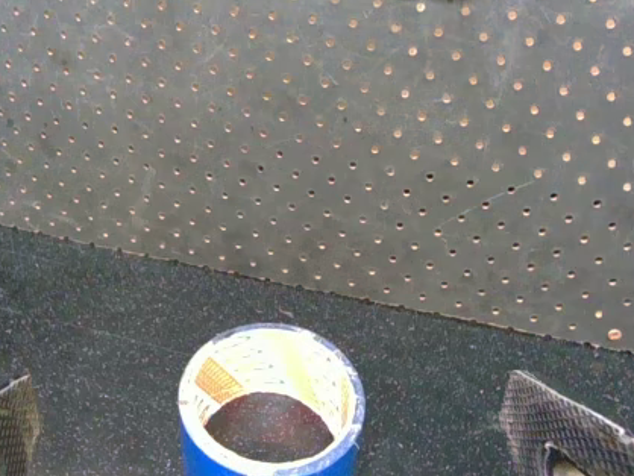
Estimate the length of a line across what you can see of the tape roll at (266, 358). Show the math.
Actual size ≈ 8.5 cm
Edges: (179, 410), (364, 410)
Size in pixels = 364 − 179 = 185 px
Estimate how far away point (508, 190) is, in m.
0.32
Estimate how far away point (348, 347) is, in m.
0.34
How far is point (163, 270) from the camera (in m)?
0.40
